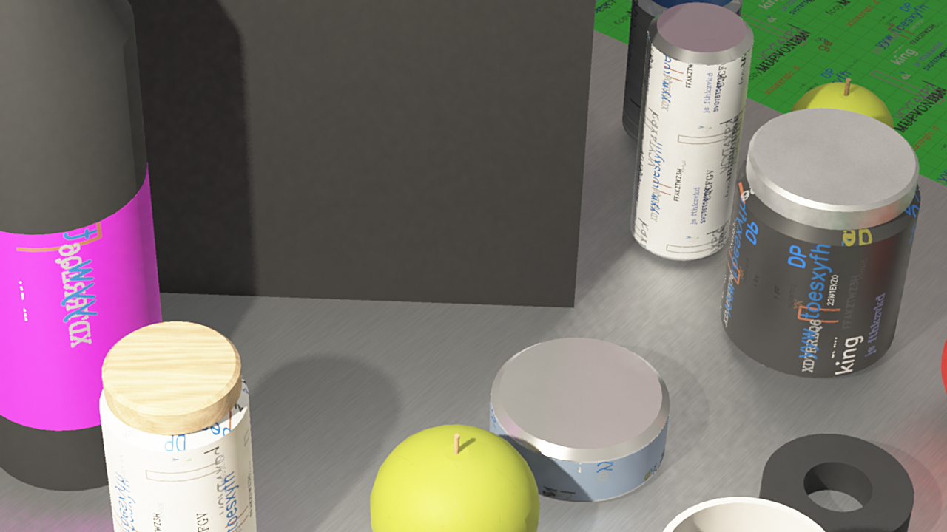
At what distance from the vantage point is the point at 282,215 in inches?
42.98

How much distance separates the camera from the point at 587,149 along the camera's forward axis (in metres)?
1.231

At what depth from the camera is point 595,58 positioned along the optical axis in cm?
130.1

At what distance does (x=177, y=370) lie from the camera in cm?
88.7

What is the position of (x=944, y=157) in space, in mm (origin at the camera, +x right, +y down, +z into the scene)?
(517, -119, 2383)

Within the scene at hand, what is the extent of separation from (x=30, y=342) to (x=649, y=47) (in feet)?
1.129

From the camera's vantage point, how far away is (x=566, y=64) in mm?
1028

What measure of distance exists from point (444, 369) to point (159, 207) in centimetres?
16.5

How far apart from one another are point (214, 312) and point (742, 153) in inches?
12.62

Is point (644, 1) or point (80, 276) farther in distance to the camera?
point (644, 1)

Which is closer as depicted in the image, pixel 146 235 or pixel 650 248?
pixel 146 235

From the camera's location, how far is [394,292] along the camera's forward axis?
1123 millimetres

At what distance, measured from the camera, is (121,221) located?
0.936m

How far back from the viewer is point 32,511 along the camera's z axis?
39.62 inches

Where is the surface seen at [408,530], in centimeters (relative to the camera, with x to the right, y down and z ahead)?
(-2.8, 11.4, 93.5)

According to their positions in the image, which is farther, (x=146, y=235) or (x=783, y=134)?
(x=783, y=134)

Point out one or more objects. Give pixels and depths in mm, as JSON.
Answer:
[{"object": "jar", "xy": [820, 242], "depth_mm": 1026}]

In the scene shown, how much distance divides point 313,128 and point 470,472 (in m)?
0.211
